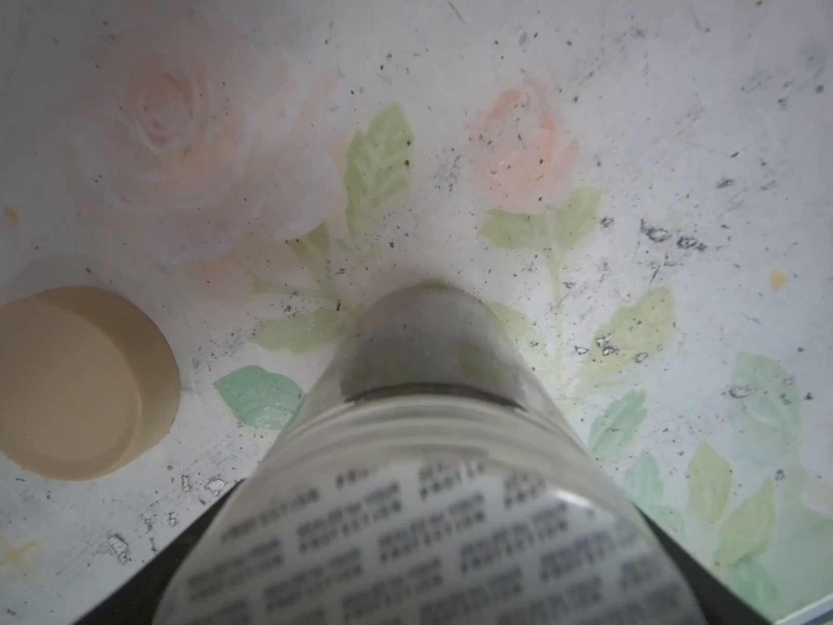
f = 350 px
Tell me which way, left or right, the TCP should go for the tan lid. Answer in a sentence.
The answer is left.

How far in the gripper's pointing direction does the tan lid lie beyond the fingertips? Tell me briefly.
Close to 6.3 centimeters.

